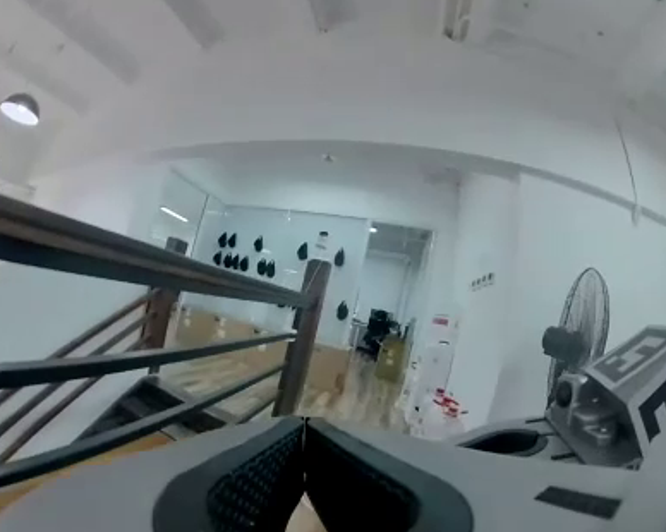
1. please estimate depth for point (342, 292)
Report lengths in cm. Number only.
373
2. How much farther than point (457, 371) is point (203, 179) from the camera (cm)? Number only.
153
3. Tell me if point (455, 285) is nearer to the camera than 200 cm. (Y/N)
N.
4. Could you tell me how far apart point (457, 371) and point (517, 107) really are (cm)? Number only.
228
